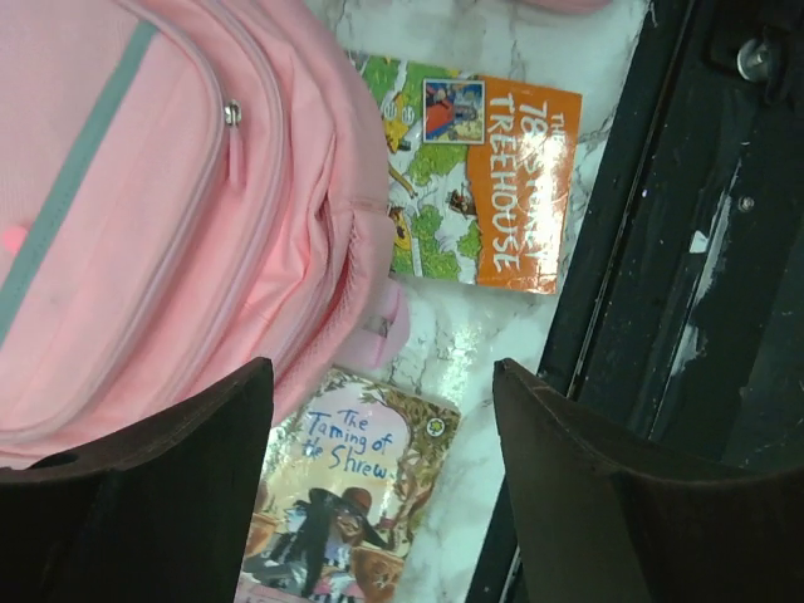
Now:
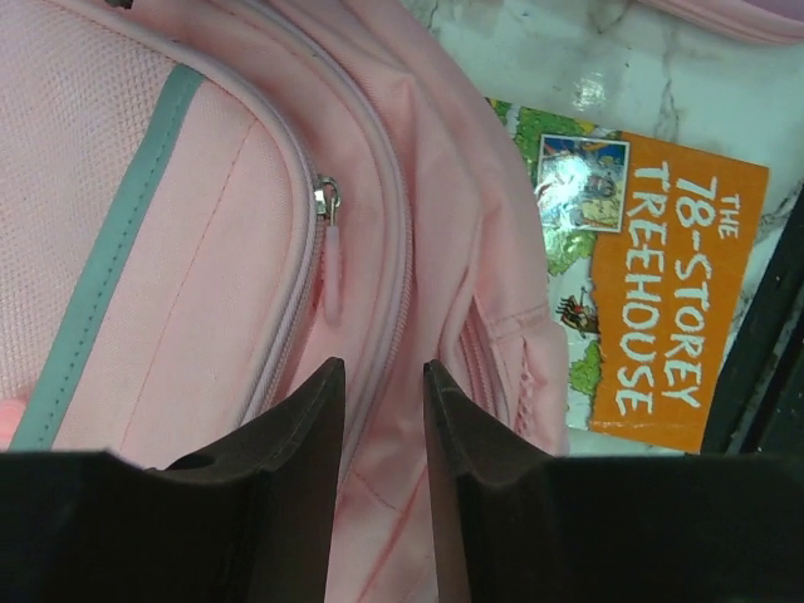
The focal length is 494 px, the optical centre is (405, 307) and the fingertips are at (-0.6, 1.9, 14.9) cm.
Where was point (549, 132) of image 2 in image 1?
[429, 78]
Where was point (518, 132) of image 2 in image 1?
[407, 79]
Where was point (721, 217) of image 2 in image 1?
[552, 129]
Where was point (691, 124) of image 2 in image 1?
[534, 70]
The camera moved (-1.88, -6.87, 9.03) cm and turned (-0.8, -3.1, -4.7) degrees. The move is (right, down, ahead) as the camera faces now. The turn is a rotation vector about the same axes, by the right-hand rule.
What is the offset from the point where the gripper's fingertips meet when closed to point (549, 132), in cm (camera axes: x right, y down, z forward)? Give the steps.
Match in image 1: (429, 78)
Lens distortion: small
With the camera's turn undone = (429, 78) rotated by (0.8, 3.1, 4.7) degrees = (475, 72)
Parallax in x = 475 - 549 = -74 px
Pixels from centre = 475 - 405 = 70 px
Depth = (focal length · move right - pixels from centre · move ahead) / parallax = (494 · (-1.88) - 70 · 9.03) / (-74) = (-928.72 - 632.1) / (-74) = -1560.82 / (-74) = 21.1 cm
Right of the camera = (x - centre x) · depth / focal length = (549 - 405) · 21.1 / 494 = 6.2 cm
Down from the camera = (y - centre y) · depth / focal length = (132 - 307) · 21.1 / 494 = -7.5 cm
From the fingertips = (right, down, depth) - fingertips = (6.2, -7.5, 21.1) - (-0.6, 1.9, 14.9) = (6.8, -9.4, 6.2) cm
If I closed now, would that point be between the fingertips? no
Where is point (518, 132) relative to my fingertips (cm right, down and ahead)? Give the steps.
Match in image 1: (407, 79)
Lens distortion: small
With the camera's turn undone = (407, 79) rotated by (0.8, 3.1, 4.7) degrees = (453, 72)
Parallax in x = 453 - 518 = -65 px
Pixels from centre = 453 - 405 = 48 px
Depth = (focal length · move right - pixels from centre · move ahead) / parallax = (494 · (-1.88) - 48 · 9.03) / (-65) = (-928.72 - 433.44) / (-65) = -1362.16 / (-65) = 21.0 cm
Right of the camera = (x - centre x) · depth / focal length = (518 - 405) · 21.0 / 494 = 4.8 cm
Down from the camera = (y - centre y) · depth / focal length = (132 - 307) · 21.0 / 494 = -7.4 cm
From the fingertips = (right, down, depth) - fingertips = (4.8, -7.4, 21.0) - (-0.6, 1.9, 14.9) = (5.4, -9.3, 6.1) cm
If I closed now, would that point be between the fingertips? no
